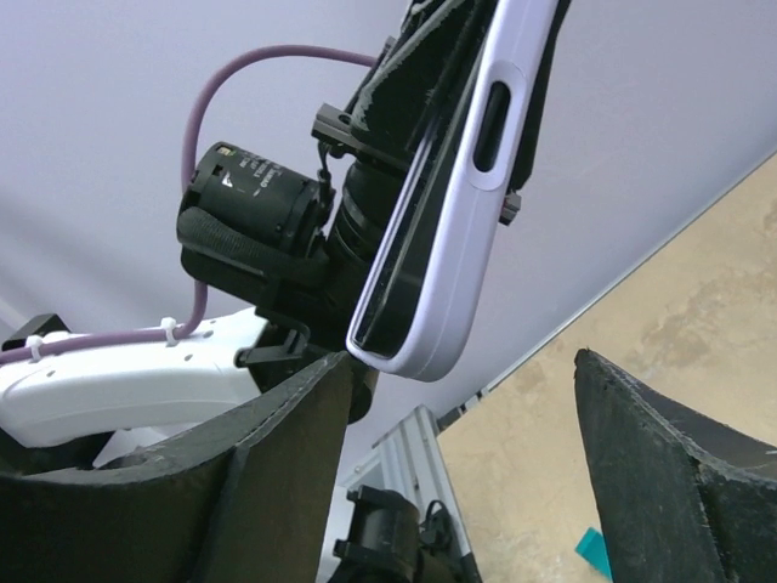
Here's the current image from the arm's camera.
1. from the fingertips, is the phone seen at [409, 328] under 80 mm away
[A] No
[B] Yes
[B]
